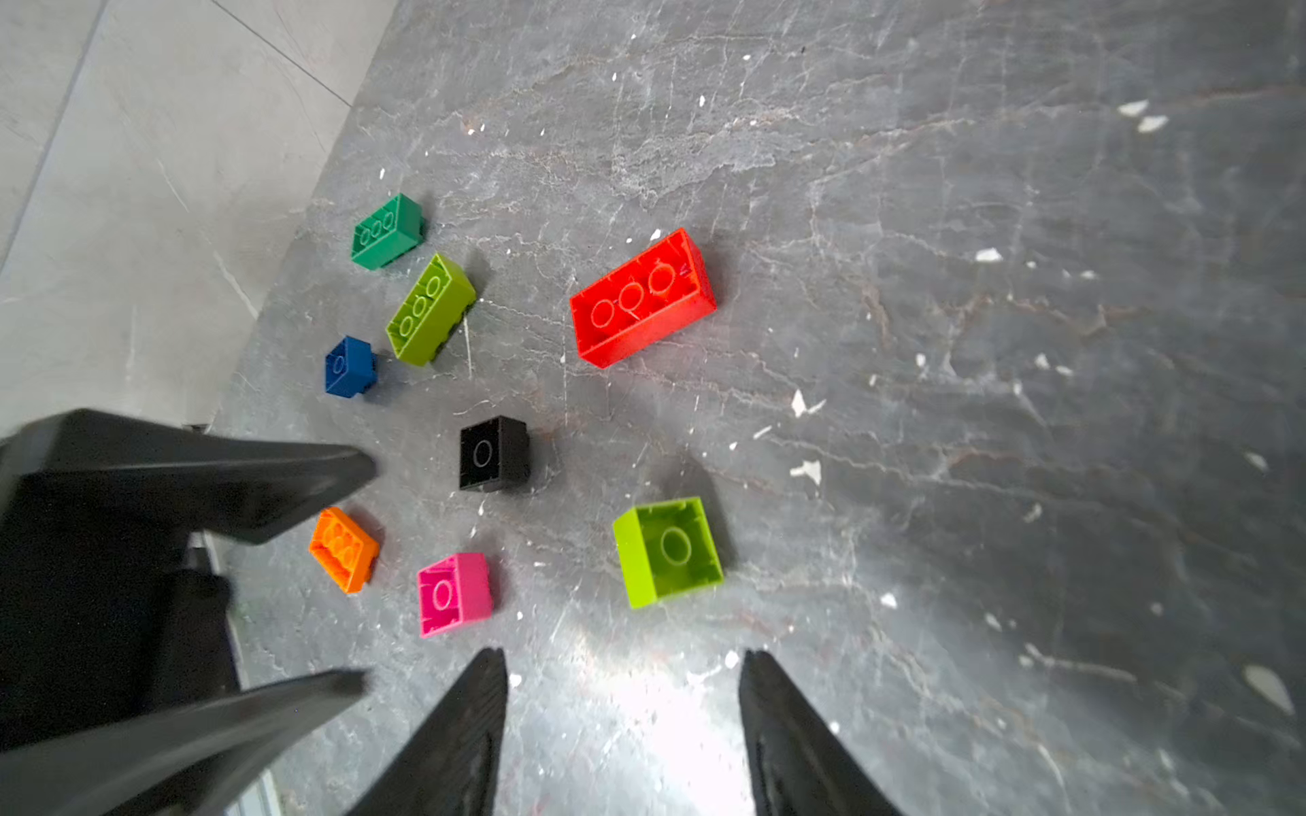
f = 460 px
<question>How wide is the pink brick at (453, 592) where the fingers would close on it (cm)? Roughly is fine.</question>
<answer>It measures about 4 centimeters.</answer>
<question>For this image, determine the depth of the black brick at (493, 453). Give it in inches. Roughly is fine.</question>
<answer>Somewhere near 9 inches.</answer>
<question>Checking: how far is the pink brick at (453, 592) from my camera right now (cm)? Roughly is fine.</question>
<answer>Looks like 23 centimeters.</answer>
